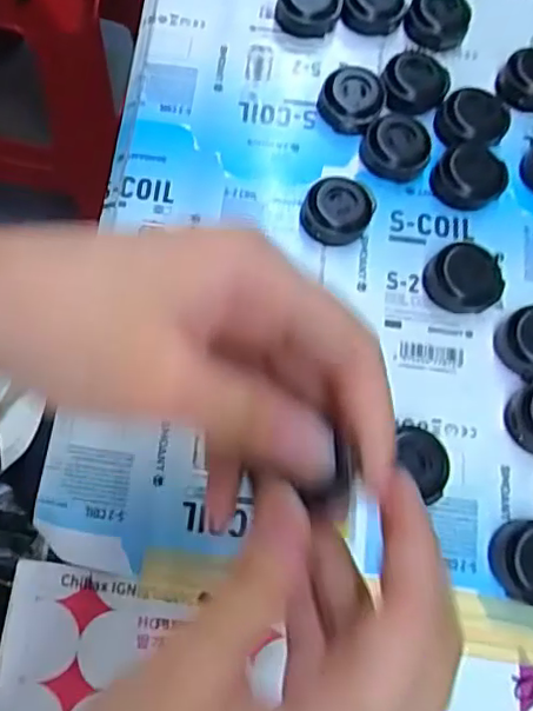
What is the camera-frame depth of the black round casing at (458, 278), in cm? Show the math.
Edges: (422, 279), (504, 280)
Physical span parallel to the image plane ≈ 3.5 cm
Span in the image = √((504 − 422)² + (280 − 279)²) = 82 px
Focal length ≈ 660 px
Depth = focal length × physical span ÷ span in the image = 660 × 3.5 ÷ 82 = 28.2 cm
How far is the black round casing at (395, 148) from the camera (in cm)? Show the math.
Edges: (359, 148), (431, 148)
Physical span parallel to the image plane ≈ 3.3 cm
Span in the image = 431 − 359 = 72 px
Depth = focal length × physical span ÷ span in the image = 660 × 3.3 ÷ 72 = 30.2 cm
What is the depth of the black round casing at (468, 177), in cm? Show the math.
Edges: (429, 177), (508, 177)
Physical span parallel to the image plane ≈ 3.6 cm
Span in the image = 508 − 429 = 79 px
Depth = focal length × physical span ÷ span in the image = 660 × 3.6 ÷ 79 = 30.1 cm
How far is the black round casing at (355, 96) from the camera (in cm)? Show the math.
Edges: (349, 65), (349, 135)
Physical span parallel to the image plane ≈ 3.3 cm
Span in the image = 135 − 65 = 70 px
Depth = focal length × physical span ÷ span in the image = 660 × 3.3 ÷ 70 = 31.1 cm
